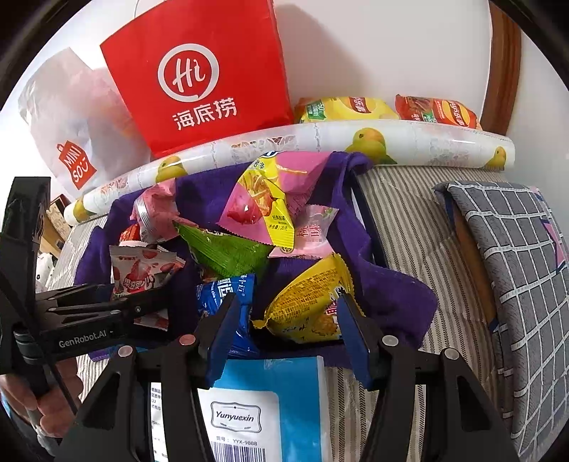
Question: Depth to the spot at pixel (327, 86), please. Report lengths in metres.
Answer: 0.314 metres

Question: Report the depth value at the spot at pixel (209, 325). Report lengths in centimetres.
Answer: 8.3 centimetres

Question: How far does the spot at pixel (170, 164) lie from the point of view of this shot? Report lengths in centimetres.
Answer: 23.8 centimetres

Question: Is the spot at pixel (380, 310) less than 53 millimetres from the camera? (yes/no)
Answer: no

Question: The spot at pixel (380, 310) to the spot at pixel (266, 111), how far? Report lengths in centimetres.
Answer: 25.7 centimetres

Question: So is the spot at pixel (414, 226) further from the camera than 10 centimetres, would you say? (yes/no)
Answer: yes

